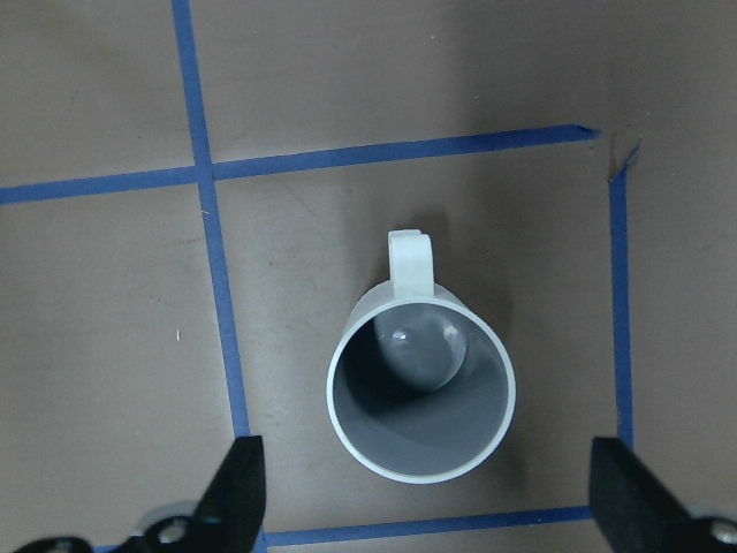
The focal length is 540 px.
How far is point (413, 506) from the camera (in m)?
0.35
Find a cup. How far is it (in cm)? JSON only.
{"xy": [420, 377], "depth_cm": 33.1}
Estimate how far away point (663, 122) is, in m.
0.30
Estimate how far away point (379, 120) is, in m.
0.31
